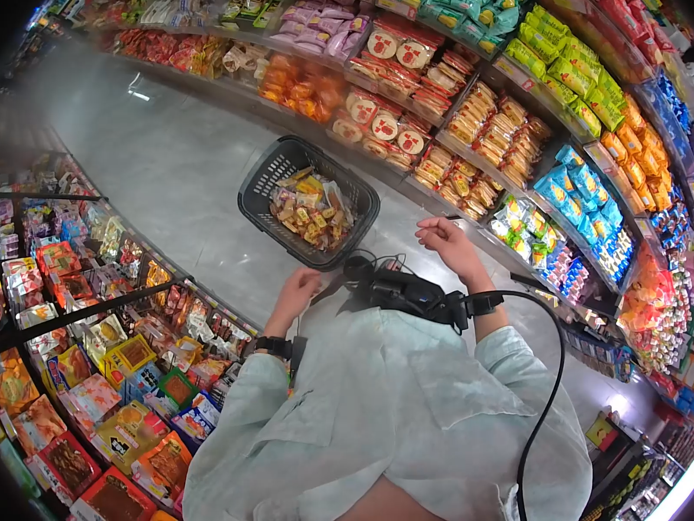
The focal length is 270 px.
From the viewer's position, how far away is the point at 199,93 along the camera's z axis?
1284 mm

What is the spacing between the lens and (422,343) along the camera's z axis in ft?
1.255

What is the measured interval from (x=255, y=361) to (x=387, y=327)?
24.4cm

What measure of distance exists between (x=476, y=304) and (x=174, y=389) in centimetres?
110.6

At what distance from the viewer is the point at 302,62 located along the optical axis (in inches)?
25.99

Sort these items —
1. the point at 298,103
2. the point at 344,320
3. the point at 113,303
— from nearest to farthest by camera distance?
the point at 344,320, the point at 298,103, the point at 113,303

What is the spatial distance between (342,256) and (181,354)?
846 mm

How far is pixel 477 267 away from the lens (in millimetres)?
414

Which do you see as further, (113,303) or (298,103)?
(113,303)

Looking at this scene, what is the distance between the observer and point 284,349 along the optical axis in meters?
0.495

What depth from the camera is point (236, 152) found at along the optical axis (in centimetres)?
138.5

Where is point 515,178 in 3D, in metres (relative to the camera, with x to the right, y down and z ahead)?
(0.454, -0.225, 0.593)

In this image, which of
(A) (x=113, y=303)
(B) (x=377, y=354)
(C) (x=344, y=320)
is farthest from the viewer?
(A) (x=113, y=303)

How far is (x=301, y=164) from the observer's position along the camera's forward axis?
1.228 m

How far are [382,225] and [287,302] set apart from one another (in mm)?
996

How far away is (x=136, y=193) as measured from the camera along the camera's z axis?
1434 mm

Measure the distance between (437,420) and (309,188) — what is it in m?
1.115

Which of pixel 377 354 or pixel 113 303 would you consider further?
pixel 113 303

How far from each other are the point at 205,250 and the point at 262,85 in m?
1.069

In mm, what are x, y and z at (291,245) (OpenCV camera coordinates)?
(-220, -59, 1049)

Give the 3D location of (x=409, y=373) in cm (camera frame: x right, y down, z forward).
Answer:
(7.8, 14.3, 31.1)

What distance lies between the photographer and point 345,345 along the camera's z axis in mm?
391
